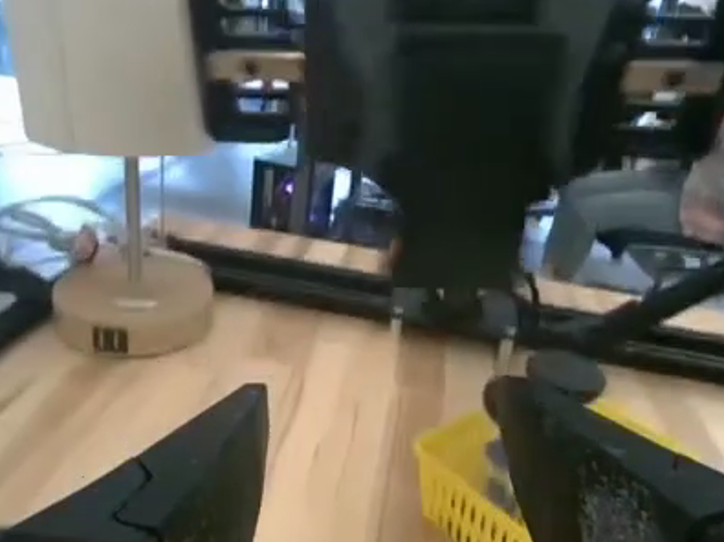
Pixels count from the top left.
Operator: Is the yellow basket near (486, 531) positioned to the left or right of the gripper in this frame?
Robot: Easy: right.
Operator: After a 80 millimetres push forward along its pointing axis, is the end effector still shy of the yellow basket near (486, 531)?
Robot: Yes
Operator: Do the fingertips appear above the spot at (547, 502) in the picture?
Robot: Yes.
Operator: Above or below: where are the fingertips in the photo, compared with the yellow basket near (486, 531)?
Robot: The fingertips appear above the yellow basket near (486, 531) in the photo.
